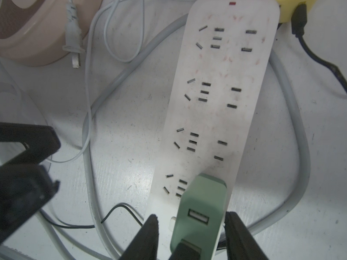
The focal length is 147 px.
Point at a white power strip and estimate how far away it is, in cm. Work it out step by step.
Position in the image: (221, 100)
Opposite edges: (168, 102), (251, 121)
Span in pixels = √((251 − 168)² + (121 − 102)²) = 85 px
True span ≈ 7.0 cm
Distance = focal length × true span ÷ span in pixels = 147 × 7.0 ÷ 85 = 12.1 cm
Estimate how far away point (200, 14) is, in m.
0.124
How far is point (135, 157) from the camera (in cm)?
17.5
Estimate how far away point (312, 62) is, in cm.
13.9
